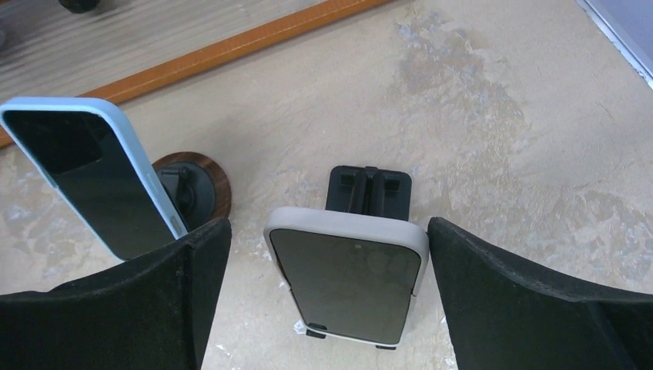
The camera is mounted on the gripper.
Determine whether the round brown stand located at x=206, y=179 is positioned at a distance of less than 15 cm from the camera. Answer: No.
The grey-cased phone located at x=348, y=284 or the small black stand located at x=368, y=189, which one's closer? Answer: The grey-cased phone is in front.
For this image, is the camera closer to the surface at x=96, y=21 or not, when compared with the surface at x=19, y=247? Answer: No.
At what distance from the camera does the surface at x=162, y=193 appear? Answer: Roughly 22.2 cm.
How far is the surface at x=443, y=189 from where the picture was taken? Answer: 28.8 cm from the camera.
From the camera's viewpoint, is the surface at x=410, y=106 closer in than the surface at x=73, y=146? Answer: No.
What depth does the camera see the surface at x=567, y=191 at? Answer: About 27.8 cm.
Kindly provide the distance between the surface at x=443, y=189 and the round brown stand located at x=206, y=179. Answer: I get 20.8 cm.
